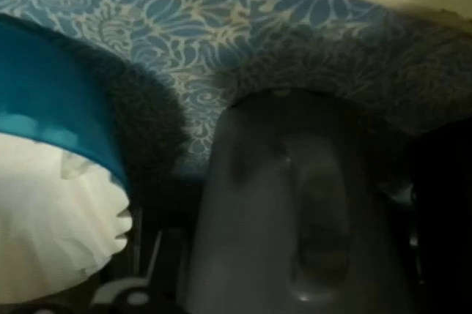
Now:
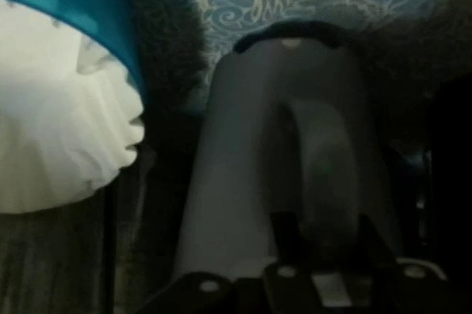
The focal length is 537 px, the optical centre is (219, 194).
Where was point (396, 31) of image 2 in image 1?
[369, 96]
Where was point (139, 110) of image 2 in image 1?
[126, 203]
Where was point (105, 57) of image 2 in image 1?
[87, 163]
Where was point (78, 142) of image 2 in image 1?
[69, 231]
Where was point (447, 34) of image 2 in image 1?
[419, 95]
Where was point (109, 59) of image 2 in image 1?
[91, 164]
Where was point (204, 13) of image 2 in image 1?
[181, 96]
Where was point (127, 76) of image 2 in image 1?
[111, 176]
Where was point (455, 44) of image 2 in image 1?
[428, 102]
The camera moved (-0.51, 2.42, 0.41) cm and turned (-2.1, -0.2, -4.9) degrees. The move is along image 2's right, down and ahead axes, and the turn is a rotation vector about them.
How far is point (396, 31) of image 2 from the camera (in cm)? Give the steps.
In image 1: (369, 96)
Lens distortion: small
Corrected for the turn = (369, 96) rotated by (2.1, 0.2, 4.9) degrees = (381, 89)
Shift in y = 89 − 31 = 58 px
Pixels from centre = 89 − 194 = -105 px
Depth = (focal length × move down − pixels from centre × move ahead) ÷ shift = (537 × 2.42 − (-105) × 0.41) ÷ 58 = (1299.54 − (-43.05)) ÷ 58 = 1342.59 ÷ 58 = 23.1 cm
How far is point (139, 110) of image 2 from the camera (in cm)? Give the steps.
In image 1: (126, 203)
Lens distortion: small
Corrected for the turn = (126, 203) rotated by (2.1, 0.2, 4.9) degrees = (128, 175)
Shift in y = 175 − 110 = 65 px
Pixels from centre = 175 − 194 = -19 px
Depth = (focal length × move down − pixels from centre × move ahead) ÷ shift = (537 × 2.42 − (-19) × 0.41) ÷ 65 = (1299.54 − (-7.79)) ÷ 65 = 1307.33 ÷ 65 = 20.1 cm
